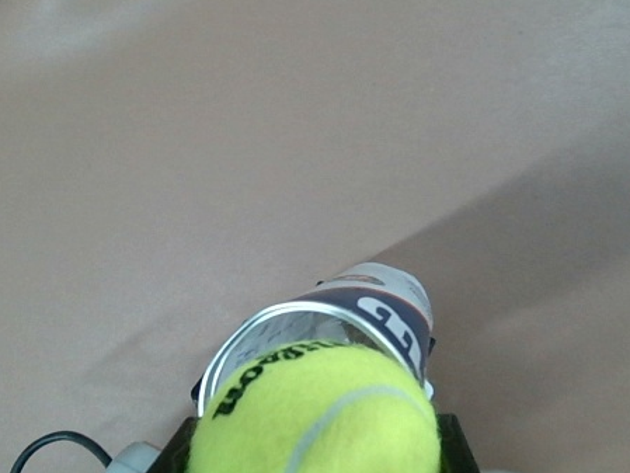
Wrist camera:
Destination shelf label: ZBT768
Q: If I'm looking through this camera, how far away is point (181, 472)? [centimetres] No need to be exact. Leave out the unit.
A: 13
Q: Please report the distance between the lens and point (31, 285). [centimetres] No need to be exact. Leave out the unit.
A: 44
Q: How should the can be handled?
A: Gently, without crushing its sides.
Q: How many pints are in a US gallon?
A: There are 8 US pints in a US gallon.
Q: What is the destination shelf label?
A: The destination shelf label is ZBT768.
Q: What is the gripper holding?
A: A yellow-green tennis ball.
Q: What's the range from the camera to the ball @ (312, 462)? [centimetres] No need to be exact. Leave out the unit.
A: 12
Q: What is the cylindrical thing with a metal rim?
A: It is an open can with a printed label.
